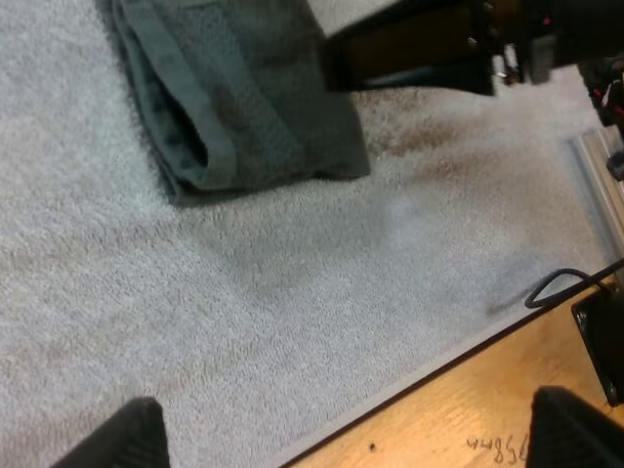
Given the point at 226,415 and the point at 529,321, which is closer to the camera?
the point at 226,415

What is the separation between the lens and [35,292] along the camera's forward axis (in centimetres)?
28.6

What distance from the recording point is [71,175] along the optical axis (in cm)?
31.3

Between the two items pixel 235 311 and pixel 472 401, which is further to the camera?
pixel 472 401

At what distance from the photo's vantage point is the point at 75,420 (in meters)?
0.28

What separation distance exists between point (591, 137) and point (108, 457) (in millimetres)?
595

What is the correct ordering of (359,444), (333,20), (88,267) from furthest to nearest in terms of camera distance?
(333,20) > (359,444) > (88,267)

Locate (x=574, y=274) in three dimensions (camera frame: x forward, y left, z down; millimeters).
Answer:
(520, -219, 34)

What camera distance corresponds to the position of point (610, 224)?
1.844 ft

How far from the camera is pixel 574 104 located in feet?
1.94

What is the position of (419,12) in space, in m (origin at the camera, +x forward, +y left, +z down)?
(0.264, -0.045, -0.093)

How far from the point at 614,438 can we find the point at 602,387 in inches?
18.10

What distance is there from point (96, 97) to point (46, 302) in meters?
0.11

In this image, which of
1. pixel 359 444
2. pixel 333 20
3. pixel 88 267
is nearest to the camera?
pixel 88 267

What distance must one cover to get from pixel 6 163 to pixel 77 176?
0.104ft

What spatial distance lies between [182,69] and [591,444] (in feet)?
1.03

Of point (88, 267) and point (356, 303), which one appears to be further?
point (356, 303)

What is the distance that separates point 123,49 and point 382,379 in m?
0.24

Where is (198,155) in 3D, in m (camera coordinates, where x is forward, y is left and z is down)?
(0.338, 0.061, -0.042)

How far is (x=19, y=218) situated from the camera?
29.3cm

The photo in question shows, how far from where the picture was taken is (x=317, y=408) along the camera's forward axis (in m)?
0.35

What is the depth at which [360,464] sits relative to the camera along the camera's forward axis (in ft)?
1.15

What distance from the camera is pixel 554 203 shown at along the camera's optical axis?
532 millimetres
